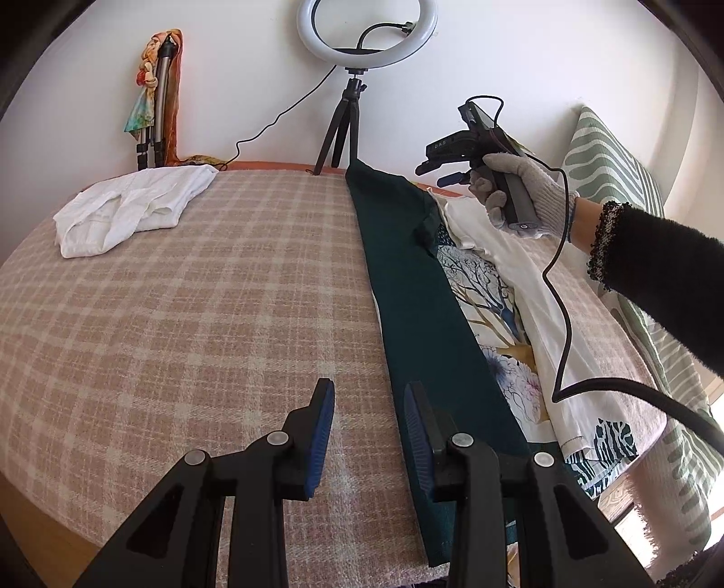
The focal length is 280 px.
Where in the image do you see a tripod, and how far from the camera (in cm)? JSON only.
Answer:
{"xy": [344, 131], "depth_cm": 45.9}

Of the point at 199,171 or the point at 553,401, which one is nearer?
the point at 553,401

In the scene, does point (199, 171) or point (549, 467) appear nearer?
point (549, 467)

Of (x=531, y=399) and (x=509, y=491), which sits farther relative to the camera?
(x=531, y=399)

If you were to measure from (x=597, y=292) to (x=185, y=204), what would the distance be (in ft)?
2.534

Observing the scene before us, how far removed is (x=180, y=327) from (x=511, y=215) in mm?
355

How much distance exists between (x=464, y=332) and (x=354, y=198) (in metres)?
0.268

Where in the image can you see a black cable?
(566, 317)

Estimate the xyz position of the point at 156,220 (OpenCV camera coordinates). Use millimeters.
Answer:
(-251, -112, 252)

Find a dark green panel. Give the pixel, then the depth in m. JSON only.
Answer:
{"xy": [421, 294], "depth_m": 0.253}

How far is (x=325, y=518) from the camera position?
0.117 metres

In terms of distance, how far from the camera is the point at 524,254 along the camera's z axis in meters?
0.407

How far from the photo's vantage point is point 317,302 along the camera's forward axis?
0.753ft

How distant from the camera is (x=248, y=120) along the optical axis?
43.2cm

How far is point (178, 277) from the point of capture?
215 mm

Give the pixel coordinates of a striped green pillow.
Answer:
(607, 172)

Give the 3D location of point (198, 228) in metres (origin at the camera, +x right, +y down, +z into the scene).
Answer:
(-0.198, -0.100, 0.277)

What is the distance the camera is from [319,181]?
1.449 feet

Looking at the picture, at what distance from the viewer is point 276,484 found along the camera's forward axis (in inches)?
2.43

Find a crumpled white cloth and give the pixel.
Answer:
[131,208]

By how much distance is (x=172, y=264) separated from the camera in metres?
0.226

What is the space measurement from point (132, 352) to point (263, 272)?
0.137 metres
